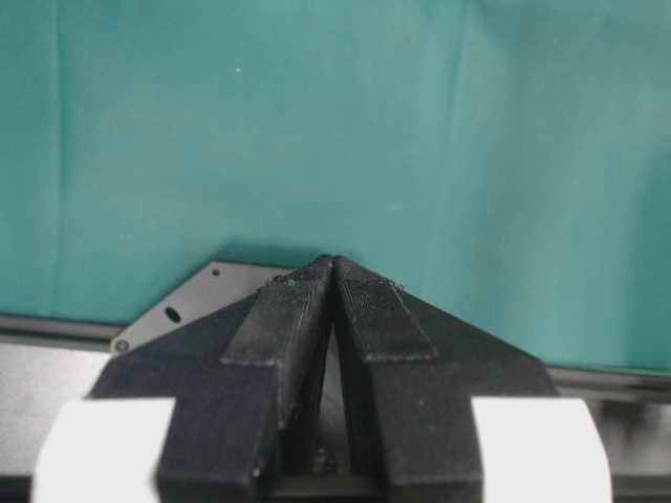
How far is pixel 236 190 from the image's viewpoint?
43.9cm

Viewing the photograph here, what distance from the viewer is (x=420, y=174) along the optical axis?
443mm

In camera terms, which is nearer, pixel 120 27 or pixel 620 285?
pixel 120 27

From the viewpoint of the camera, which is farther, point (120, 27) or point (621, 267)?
point (621, 267)

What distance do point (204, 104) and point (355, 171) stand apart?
10.6 centimetres

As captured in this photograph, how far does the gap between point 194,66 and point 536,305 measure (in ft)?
0.926

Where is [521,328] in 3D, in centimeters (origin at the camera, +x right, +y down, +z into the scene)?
(14.0, 5.8, 47.3)

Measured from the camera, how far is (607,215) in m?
0.456

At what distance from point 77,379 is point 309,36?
11.15 inches

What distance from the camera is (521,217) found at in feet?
1.488

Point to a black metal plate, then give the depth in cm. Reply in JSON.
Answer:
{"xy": [200, 299], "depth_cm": 43.8}

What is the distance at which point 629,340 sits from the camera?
47.9cm

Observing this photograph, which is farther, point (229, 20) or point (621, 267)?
point (621, 267)

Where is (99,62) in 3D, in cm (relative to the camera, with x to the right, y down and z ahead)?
(-14.0, -11.5, 41.5)

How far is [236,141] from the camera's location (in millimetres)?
432

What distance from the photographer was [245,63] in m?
0.420

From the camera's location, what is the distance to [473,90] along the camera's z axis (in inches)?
16.98

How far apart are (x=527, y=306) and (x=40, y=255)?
1.098 feet
